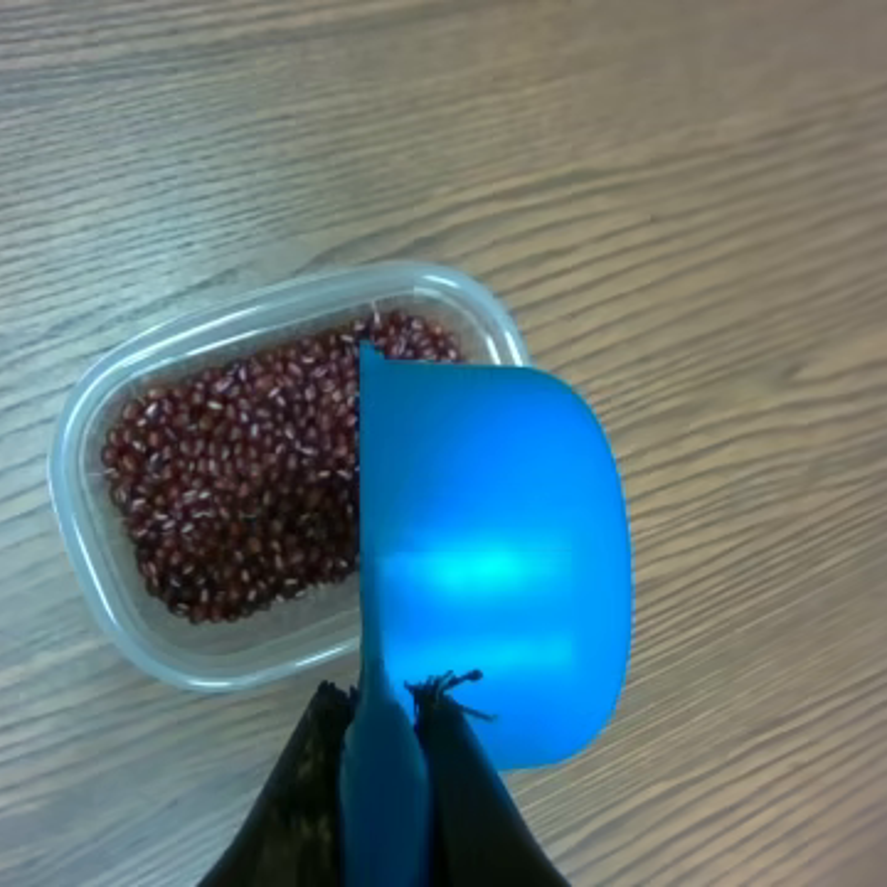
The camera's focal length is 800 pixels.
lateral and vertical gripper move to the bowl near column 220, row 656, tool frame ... left by 6.1 centimeters, down by 10.1 centimeters
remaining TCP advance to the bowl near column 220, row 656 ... 13.4 centimeters
